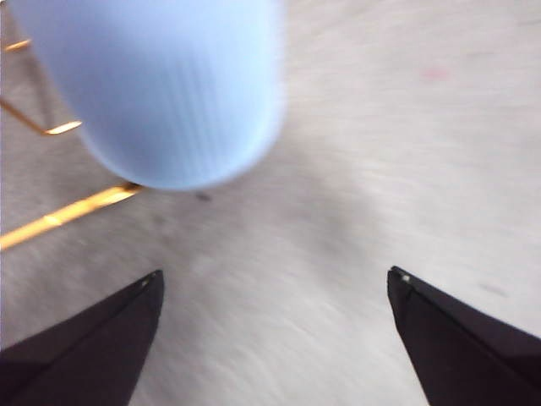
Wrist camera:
Prompt: Operator check: the cup at (170, 94) left or right of TCP?
Response: Left.

